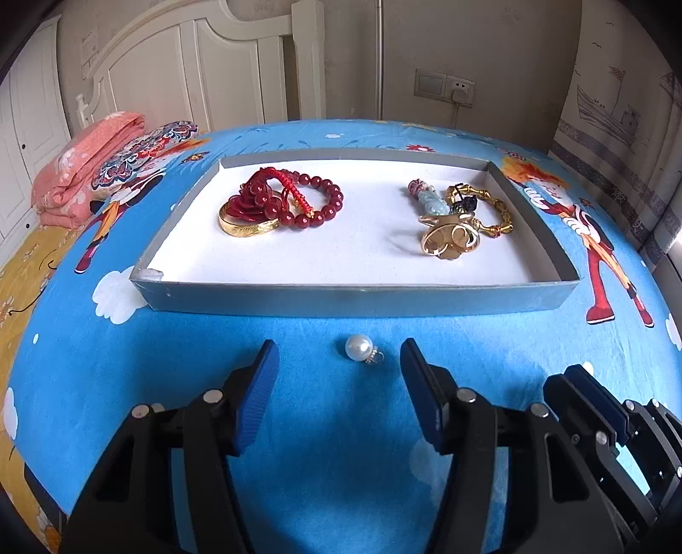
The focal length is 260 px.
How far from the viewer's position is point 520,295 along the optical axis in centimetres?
12.6

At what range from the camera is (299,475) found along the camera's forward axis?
0.300ft

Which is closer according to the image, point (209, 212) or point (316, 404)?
point (316, 404)

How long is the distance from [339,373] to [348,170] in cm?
19.1

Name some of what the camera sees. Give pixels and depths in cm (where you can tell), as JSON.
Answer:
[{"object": "grey tray", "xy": [358, 298], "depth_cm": 12.7}, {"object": "bed", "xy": [169, 384], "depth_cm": 11.7}, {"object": "loose pearl", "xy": [358, 347], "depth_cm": 12.3}, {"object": "gold bangle", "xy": [247, 223]}]

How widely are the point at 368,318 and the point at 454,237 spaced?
82mm

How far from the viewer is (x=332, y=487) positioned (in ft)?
0.288

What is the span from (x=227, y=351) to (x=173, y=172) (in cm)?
30.6

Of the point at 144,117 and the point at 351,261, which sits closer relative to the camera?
the point at 351,261

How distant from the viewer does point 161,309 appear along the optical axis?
14.7 cm

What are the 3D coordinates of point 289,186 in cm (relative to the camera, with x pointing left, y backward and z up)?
(3.3, -15.9, 6.0)

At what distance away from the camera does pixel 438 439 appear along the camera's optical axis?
0.065m

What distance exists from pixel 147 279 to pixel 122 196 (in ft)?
0.900

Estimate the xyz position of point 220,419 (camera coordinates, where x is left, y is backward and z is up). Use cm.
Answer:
(3.7, -6.7, -4.3)

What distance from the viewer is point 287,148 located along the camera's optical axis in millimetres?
318

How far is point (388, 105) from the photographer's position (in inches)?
25.21

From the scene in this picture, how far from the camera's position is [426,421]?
7.8 cm

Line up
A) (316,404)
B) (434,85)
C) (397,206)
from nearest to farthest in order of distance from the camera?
1. (316,404)
2. (397,206)
3. (434,85)
